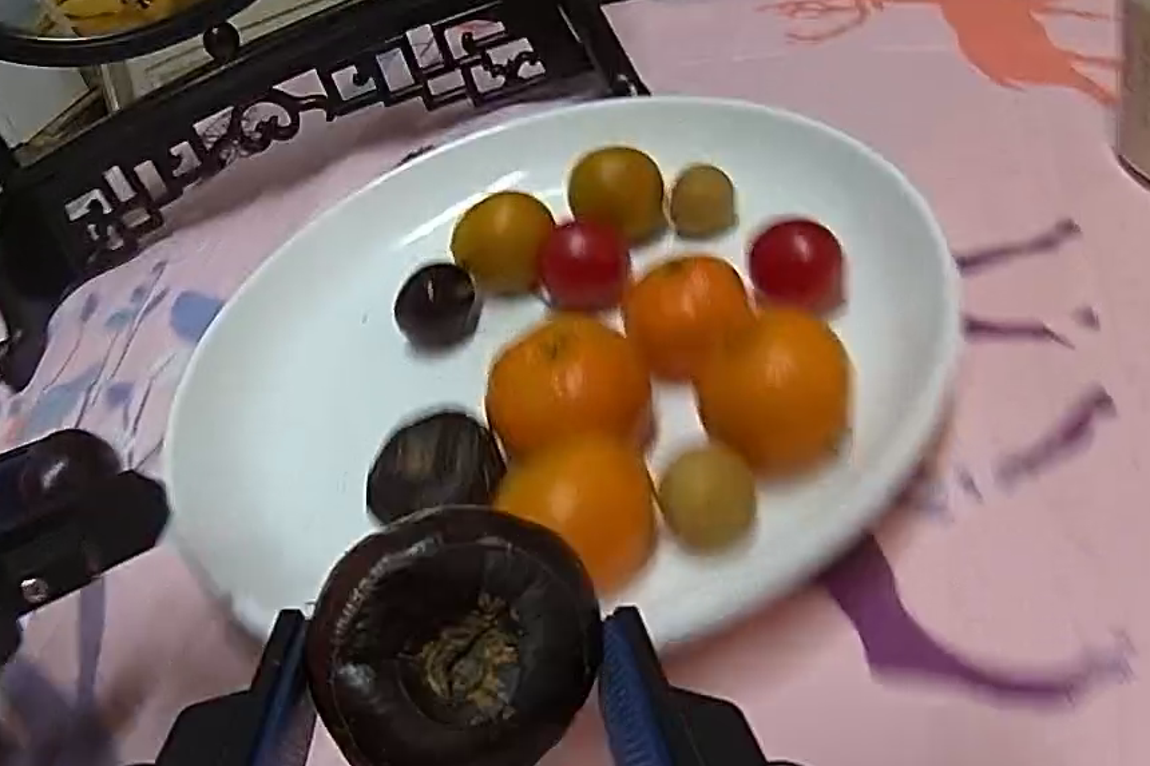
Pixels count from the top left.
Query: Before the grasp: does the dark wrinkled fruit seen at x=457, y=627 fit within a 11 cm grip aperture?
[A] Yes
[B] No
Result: A
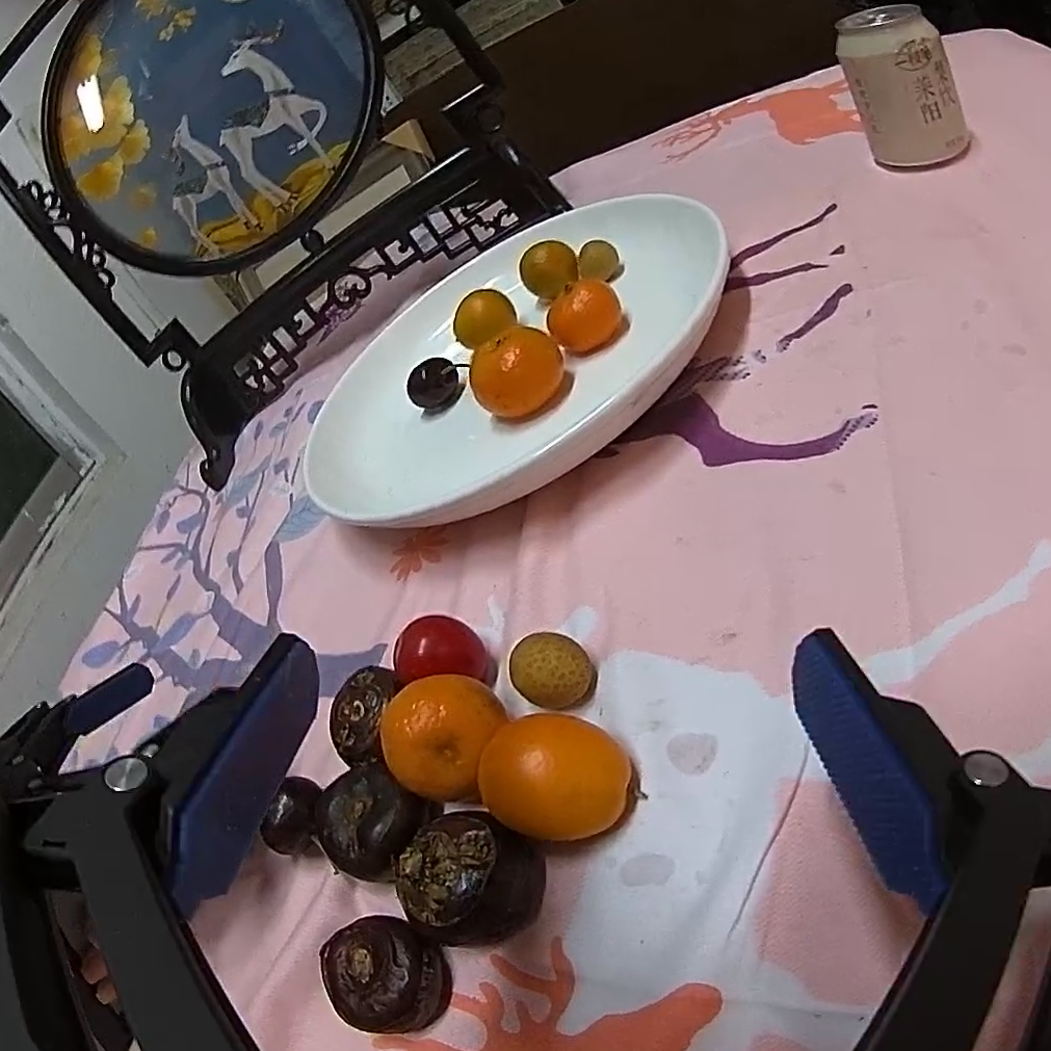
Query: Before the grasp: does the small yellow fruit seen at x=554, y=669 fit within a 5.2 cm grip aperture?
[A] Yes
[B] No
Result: A
